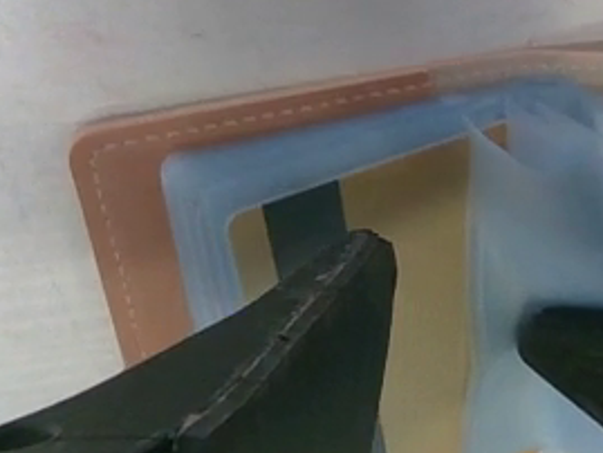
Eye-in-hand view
Question: Measure how far the surface at 377,263 and the surface at 66,115 are from each other. In inches, please. Roughly is fine. Leave out the unit.
Answer: 2

Question: Quick one: depth of the surface at 496,104? In inches, please. Roughly is fine. Leave out the unit.
Answer: 7

Question: Between the surface at 480,117 and the surface at 142,411, what's the distance? In inches, please. Roughly is fine. Leave out the unit.
Answer: 4

Question: what depth is the surface at 142,411 at
In inches, please. Roughly is fine. Leave out the unit.
Answer: 3

Question: Is the surface at 480,117 out past 3 in from the camera? Reply YES or NO.
Answer: YES.

Question: Which of the surface at 498,61 and the surface at 377,263 is at the front, depth-wise?
Answer: surface at 377,263

Question: How far away from the viewer does the surface at 66,115 sit? In inches, please. Roughly is fine. Leave out the unit.
Answer: 6

Question: How far back from the lens is the surface at 308,97? In inches, please. Roughly is fine. Leave out the unit.
Answer: 7

